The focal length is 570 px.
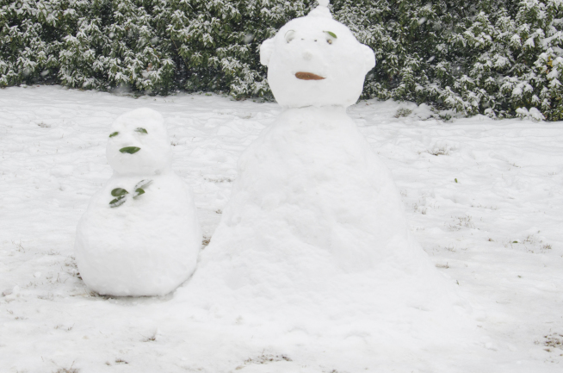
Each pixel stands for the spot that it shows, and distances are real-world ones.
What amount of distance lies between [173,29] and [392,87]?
13.5 ft

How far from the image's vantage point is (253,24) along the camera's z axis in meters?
9.76

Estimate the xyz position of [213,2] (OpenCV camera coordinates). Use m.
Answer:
(-1.15, -3.10, 9.41)

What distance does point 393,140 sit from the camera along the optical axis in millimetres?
8038

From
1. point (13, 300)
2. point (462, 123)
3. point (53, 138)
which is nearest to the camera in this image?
point (13, 300)

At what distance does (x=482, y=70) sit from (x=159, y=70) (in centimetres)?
531

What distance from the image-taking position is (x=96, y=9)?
379 inches

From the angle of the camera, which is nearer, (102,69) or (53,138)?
(53,138)

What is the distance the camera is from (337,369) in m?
3.01

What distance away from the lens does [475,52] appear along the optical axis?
942 cm

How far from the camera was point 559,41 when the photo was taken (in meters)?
8.76

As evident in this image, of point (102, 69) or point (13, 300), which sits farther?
point (102, 69)

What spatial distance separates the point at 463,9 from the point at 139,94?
234 inches

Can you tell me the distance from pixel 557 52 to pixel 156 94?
6.65m

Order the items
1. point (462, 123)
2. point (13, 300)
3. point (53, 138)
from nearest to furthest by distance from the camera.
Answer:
point (13, 300)
point (53, 138)
point (462, 123)

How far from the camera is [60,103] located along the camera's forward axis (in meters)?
8.84

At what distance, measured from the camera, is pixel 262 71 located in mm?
10218

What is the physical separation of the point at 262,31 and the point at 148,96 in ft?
7.74

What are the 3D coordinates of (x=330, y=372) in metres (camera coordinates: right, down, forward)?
(0.24, 0.94, 2.98)

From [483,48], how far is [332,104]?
6377 millimetres

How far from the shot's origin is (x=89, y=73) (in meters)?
9.91

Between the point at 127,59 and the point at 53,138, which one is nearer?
the point at 53,138

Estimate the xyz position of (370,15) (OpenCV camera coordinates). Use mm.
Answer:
(1528, -2932, 9728)
